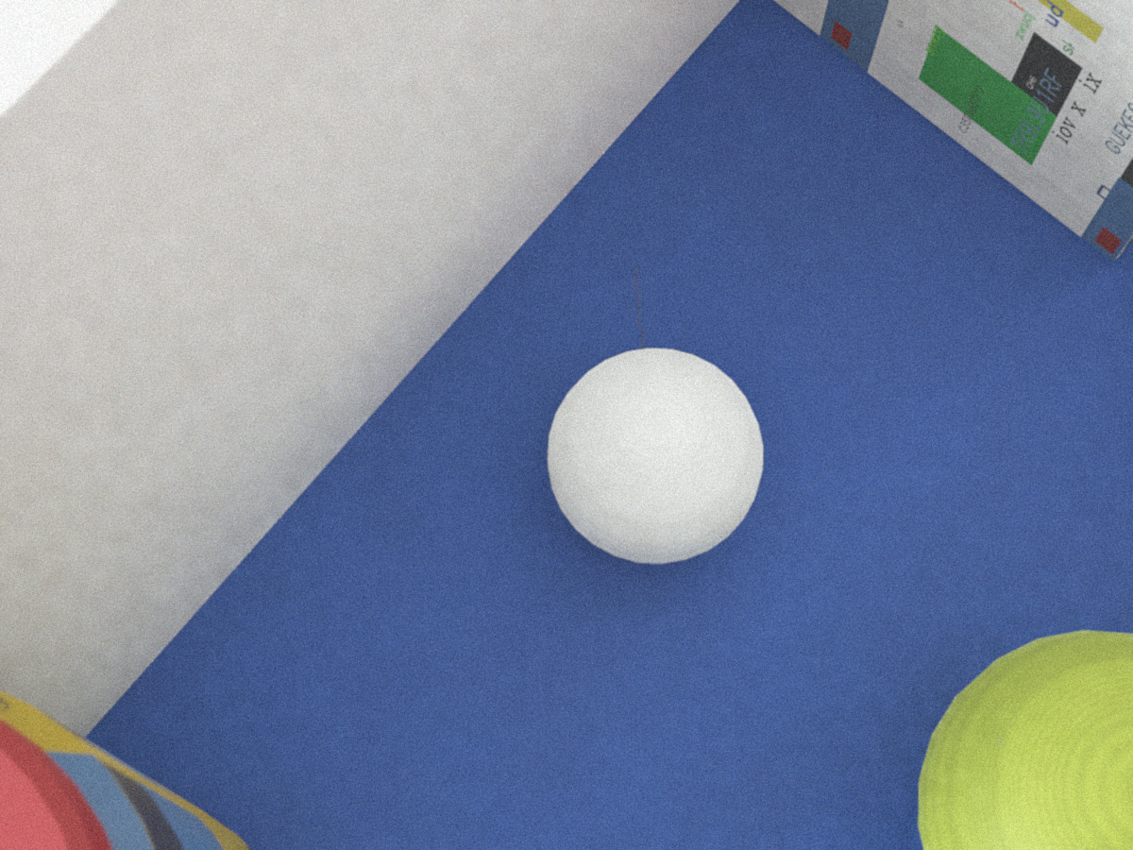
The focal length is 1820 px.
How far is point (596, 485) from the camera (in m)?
0.32
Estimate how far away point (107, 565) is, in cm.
29.5
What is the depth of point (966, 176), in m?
0.38
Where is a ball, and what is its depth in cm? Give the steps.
Location: (655, 455)
Endpoints: (655, 348), (655, 563)
Size in pixels = 563 - 348 = 215 px
Physical size ≈ 3.9 cm
Distance from the camera = focal length · physical size / size in pixels = 1820 · 3.9 / 215 = 33.0 cm
